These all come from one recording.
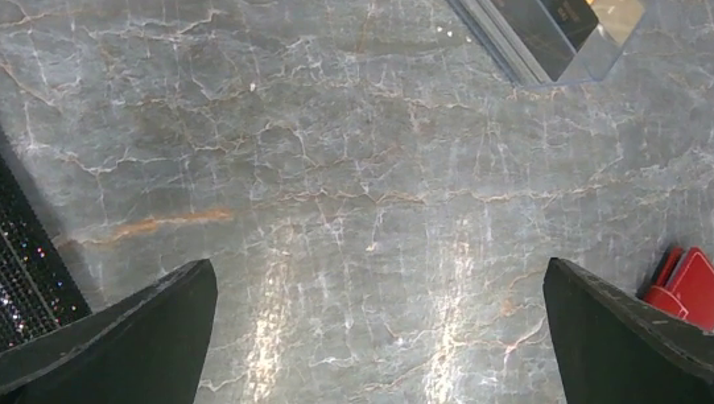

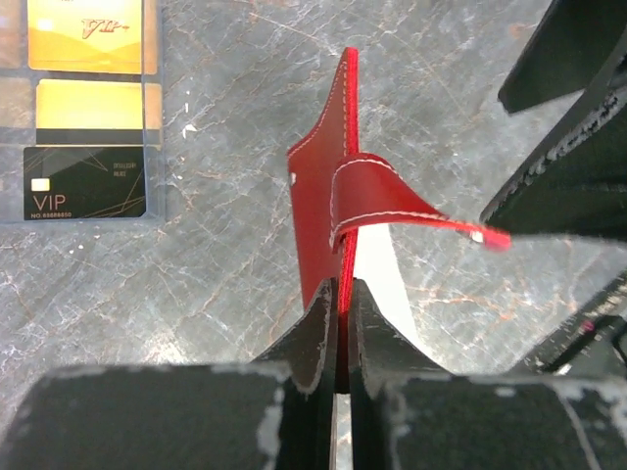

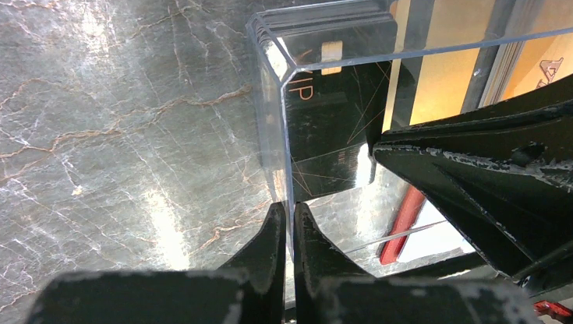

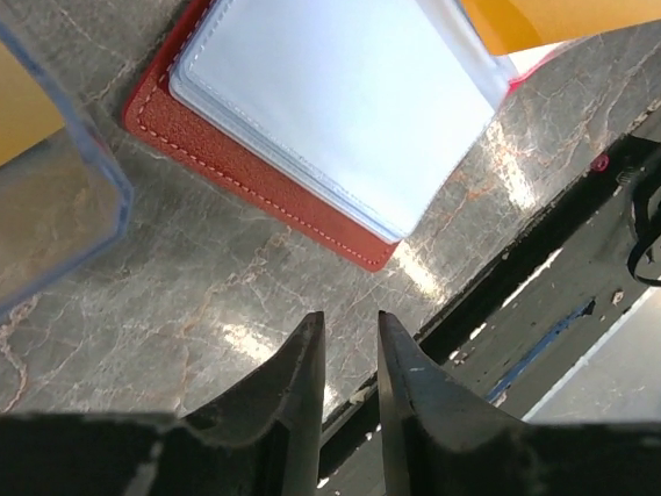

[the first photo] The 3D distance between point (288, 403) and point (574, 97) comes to 26.3 centimetres.
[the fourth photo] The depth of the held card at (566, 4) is 13.5 centimetres.
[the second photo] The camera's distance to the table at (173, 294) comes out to 34.3 centimetres.
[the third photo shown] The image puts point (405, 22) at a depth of 14.2 centimetres.
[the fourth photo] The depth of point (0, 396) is 14.5 centimetres.
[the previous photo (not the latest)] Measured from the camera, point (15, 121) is 14.2 centimetres away.
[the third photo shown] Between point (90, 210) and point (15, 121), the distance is 5.7 centimetres.
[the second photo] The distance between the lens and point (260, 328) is 34.9 centimetres.
